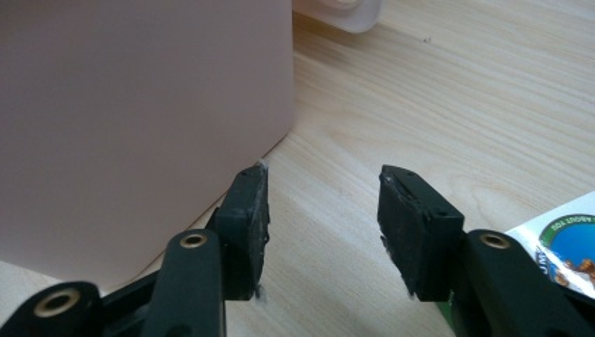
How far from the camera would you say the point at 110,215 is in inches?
4.55

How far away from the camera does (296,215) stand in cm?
16.6

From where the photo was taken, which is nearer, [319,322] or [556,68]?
[319,322]

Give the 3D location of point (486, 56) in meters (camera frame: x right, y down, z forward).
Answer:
(0.147, -0.086, 0.235)

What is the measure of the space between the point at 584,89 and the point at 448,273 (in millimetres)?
229

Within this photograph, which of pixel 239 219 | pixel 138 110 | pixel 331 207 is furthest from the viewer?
pixel 331 207

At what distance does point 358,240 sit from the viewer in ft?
0.513

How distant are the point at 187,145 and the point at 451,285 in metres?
0.109

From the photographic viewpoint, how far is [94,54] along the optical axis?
0.082 meters

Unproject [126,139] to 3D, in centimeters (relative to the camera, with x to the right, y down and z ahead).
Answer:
(-5.9, -1.0, 10.5)

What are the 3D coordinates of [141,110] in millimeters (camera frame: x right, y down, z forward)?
(-53, -20, 104)

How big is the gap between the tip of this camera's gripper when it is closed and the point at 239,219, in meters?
0.046

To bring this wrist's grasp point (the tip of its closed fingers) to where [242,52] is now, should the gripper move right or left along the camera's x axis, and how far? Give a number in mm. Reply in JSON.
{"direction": "left", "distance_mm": 32}

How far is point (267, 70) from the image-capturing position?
0.147 metres

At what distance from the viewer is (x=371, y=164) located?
18.2 cm

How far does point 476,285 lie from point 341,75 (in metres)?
0.192

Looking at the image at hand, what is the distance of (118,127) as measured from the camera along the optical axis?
10.0 centimetres

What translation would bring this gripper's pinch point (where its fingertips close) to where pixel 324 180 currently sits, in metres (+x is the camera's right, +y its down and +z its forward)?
(0.007, 0.001, 0.065)

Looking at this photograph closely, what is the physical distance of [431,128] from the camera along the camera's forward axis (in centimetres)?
19.7

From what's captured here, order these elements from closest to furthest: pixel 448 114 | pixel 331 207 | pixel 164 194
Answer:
pixel 164 194, pixel 331 207, pixel 448 114

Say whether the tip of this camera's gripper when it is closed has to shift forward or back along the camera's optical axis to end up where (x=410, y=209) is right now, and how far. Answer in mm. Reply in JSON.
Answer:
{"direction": "back", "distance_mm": 35}

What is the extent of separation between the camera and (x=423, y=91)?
216 millimetres

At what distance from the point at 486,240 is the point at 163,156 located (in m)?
0.113

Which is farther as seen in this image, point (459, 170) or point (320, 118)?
point (320, 118)

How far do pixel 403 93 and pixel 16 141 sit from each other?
207 millimetres

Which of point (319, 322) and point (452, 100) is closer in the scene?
point (319, 322)

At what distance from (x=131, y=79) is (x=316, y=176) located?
11.1 centimetres
